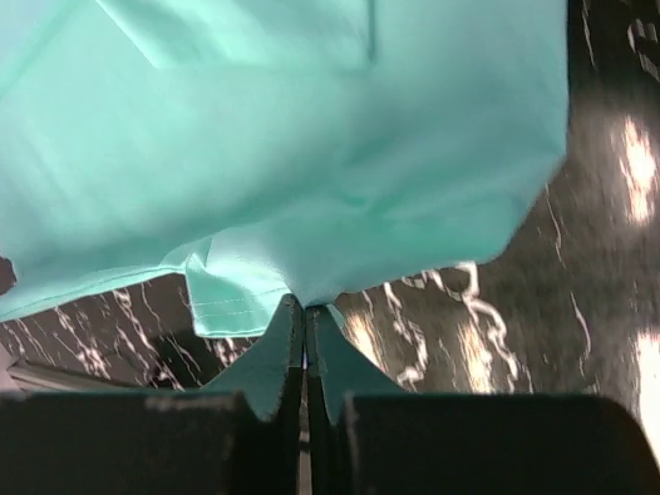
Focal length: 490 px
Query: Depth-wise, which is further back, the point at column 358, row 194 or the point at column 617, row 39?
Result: the point at column 358, row 194
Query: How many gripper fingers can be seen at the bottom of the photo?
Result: Two fingers
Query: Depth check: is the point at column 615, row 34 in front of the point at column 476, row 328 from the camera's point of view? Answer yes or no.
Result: yes
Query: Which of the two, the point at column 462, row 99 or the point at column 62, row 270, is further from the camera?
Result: It's the point at column 62, row 270.
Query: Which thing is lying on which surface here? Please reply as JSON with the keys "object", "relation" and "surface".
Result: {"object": "teal fabric", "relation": "on", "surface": "dark marbled surface with white veins"}
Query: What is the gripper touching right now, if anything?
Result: The gripper's tips are at the edge of a teal piece of fabric and appear to be touching it.
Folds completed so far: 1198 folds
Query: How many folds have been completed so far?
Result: So far, 1198 folds have been completed.
